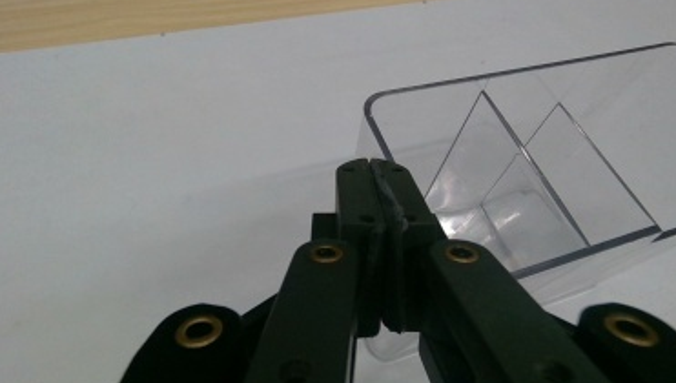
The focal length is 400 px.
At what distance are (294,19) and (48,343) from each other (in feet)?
0.80

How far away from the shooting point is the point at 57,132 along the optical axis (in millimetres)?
224

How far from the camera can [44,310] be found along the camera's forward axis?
17.4 cm

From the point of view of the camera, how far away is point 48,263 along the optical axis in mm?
185

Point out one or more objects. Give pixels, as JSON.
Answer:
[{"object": "clear divided box", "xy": [547, 154]}]

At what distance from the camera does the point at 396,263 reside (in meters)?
0.09

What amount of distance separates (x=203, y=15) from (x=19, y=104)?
0.14 meters

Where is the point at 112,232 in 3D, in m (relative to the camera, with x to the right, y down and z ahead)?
(-0.111, 0.020, 0.196)

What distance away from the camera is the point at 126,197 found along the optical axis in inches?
8.12

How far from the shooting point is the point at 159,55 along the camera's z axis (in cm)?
26.2

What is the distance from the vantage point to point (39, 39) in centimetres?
28.3

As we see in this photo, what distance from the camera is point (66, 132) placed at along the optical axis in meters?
0.23

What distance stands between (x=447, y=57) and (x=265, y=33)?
0.13 m

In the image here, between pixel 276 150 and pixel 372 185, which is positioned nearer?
pixel 372 185

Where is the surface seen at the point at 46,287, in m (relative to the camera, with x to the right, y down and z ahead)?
(-0.132, 0.043, 0.180)

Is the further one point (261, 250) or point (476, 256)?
point (261, 250)

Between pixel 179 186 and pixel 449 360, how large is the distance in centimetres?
17.8

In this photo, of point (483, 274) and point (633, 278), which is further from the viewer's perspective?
point (633, 278)
